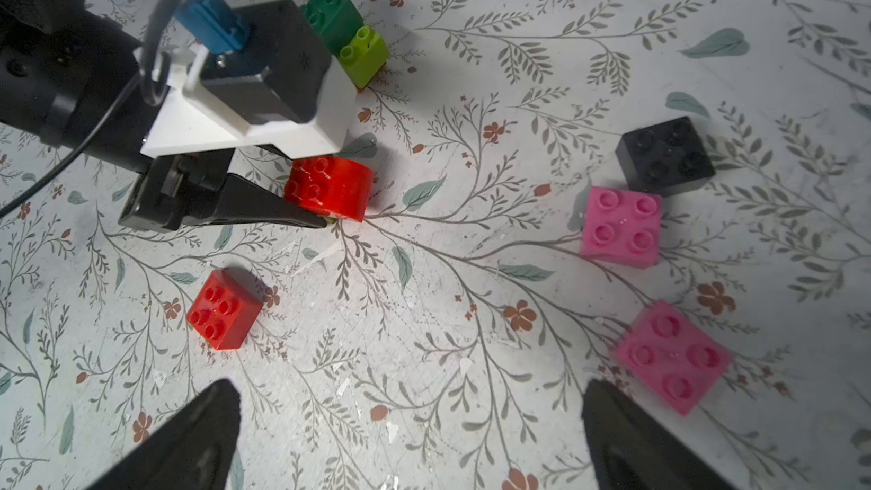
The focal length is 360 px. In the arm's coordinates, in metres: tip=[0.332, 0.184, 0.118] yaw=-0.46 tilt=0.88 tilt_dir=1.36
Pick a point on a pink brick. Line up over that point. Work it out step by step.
Pink brick: at (669, 353)
Where the gripper would land: (474, 377)
Error right in the picture: about 0.087 m
Error up in the picture: about 0.012 m
Picture right, in the arm's axes = (cos(yaw), sin(yaw)) = (cos(-0.46), sin(-0.46)) = (0.896, -0.444)
Picture up, in the arm's axes = (-sin(yaw), cos(yaw)) = (0.444, 0.896)
Move = error right * picture right + error up * picture up = 0.087 * (0.896, -0.444) + 0.012 * (0.444, 0.896) = (0.083, -0.028) m
Target = tip + move = (0.332, 0.184) + (0.083, -0.028) = (0.415, 0.156) m
Length of the move = sqrt(0.083^2 + (-0.028)^2) = 0.088 m
Lined up before moving (within 0.02 m)? 0.088 >= 0.02, so no
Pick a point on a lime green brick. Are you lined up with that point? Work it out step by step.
Lime green brick: at (365, 55)
Where the gripper would land: (474, 377)
Error right in the picture: about -0.057 m
Error up in the picture: about 0.180 m
Picture right, in the arm's axes = (cos(yaw), sin(yaw)) = (cos(-0.46), sin(-0.46)) = (0.896, -0.444)
Picture up, in the arm's axes = (-sin(yaw), cos(yaw)) = (0.444, 0.896)
Move = error right * picture right + error up * picture up = -0.057 * (0.896, -0.444) + 0.180 * (0.444, 0.896) = (0.029, 0.187) m
Target = tip + move = (0.332, 0.184) + (0.029, 0.187) = (0.361, 0.371) m
Length of the move = sqrt(0.029^2 + 0.187^2) = 0.189 m
Lined up (within 0.02 m)? 0.189 >= 0.02, so no
